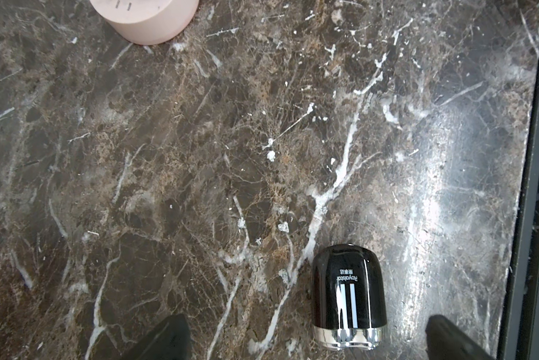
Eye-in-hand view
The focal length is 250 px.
Q: What's the approach distance from the fingertips to the shaver @ (351,320)? A rough figure will do.
A: 0.05 m.
Q: how far sideways is the shaver @ (351,320) from the tool tip
A rough figure will do.
A: 0.03 m to the right.
